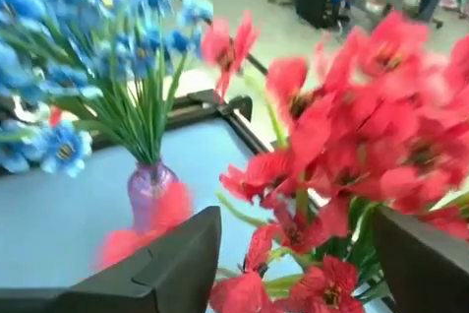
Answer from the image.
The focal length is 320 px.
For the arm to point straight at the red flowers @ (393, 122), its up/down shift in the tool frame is 31 millimetres up.
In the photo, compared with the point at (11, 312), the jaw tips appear higher.
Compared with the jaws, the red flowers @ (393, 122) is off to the right.
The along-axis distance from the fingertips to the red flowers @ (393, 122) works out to 17 millimetres.
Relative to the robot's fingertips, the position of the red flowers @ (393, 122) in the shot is higher.
